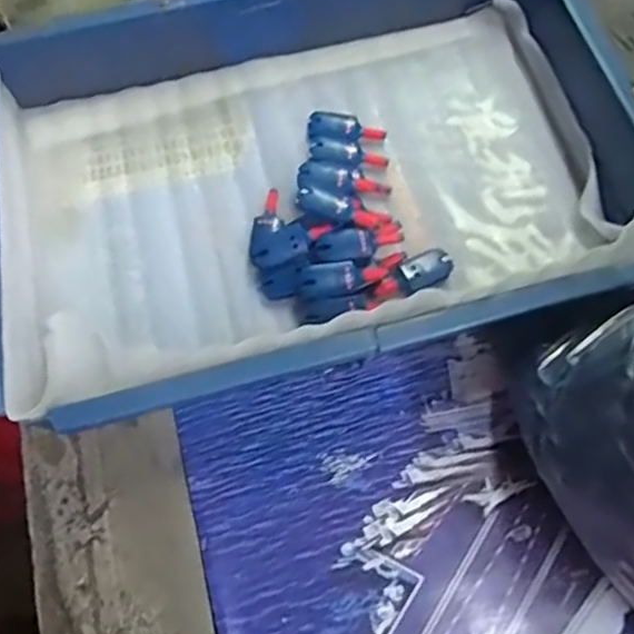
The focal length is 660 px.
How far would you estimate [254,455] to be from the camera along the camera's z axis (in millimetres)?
425

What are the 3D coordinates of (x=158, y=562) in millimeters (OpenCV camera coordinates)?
(-95, 145, 401)

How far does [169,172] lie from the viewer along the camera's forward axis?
1.578ft

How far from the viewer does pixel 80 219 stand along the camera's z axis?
46.6 centimetres

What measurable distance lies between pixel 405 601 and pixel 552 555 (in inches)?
3.57

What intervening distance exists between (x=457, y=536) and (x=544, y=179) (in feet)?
0.834

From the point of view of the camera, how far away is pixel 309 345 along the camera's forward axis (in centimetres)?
37.3

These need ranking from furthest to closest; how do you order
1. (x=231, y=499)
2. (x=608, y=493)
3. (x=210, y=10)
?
(x=210, y=10), (x=231, y=499), (x=608, y=493)

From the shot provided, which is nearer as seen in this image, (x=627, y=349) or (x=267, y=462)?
(x=627, y=349)

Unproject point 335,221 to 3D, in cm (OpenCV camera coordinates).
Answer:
(1.1, -6.4, 43.8)

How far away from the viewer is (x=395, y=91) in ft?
1.669

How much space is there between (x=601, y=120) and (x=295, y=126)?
8.42 inches

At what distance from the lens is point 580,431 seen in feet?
1.155

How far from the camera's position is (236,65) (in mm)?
505

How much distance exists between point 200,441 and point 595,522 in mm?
227

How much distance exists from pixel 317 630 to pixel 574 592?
0.150 metres

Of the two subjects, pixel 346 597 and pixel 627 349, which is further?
pixel 346 597

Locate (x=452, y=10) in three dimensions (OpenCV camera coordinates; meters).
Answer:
(0.107, -0.246, 0.522)

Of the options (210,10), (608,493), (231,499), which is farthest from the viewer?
(210,10)

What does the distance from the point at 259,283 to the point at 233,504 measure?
0.472 ft

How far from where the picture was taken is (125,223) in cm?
46.7

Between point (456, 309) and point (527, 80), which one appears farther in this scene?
point (527, 80)

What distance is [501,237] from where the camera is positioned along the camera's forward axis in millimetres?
472
